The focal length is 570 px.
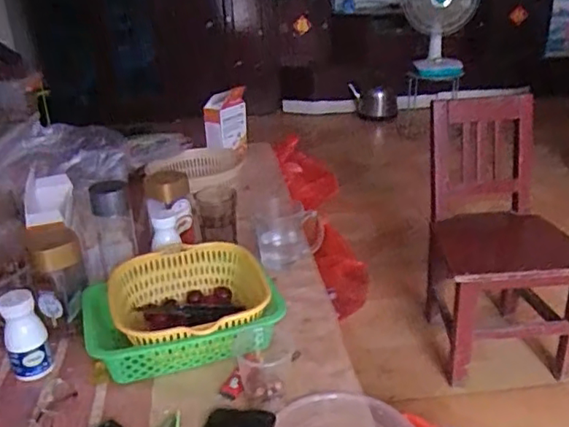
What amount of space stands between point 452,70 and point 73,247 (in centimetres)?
242.2

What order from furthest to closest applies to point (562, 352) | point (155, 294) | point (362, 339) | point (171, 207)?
point (362, 339)
point (562, 352)
point (171, 207)
point (155, 294)

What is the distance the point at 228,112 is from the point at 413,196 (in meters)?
0.866

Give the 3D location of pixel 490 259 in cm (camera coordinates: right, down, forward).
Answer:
(45.1, 10.0, 125.4)

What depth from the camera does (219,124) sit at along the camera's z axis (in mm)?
1356

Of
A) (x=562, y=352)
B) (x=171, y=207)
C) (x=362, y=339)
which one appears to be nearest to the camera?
(x=171, y=207)

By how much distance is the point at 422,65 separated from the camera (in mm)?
2820

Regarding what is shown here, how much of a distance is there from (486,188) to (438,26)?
1.638m

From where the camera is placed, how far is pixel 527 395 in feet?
4.021

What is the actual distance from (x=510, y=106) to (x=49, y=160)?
1.036 metres

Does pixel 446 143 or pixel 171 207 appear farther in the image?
pixel 446 143

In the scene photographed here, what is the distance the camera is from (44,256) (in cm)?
72.6

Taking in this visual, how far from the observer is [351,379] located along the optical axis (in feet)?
2.260

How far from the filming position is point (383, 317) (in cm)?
153.5

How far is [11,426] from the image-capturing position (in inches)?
24.19

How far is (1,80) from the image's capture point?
185.7 cm

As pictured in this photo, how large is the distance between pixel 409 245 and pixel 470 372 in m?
0.623

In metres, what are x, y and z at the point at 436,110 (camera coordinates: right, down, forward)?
(0.342, -0.232, 1.290)

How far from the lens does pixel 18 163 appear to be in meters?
1.162

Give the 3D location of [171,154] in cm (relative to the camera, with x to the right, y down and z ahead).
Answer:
(-24.4, -12.8, 121.8)

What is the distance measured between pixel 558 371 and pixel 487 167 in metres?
0.480

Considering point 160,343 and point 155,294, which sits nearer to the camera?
point 160,343

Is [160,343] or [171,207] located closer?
[160,343]
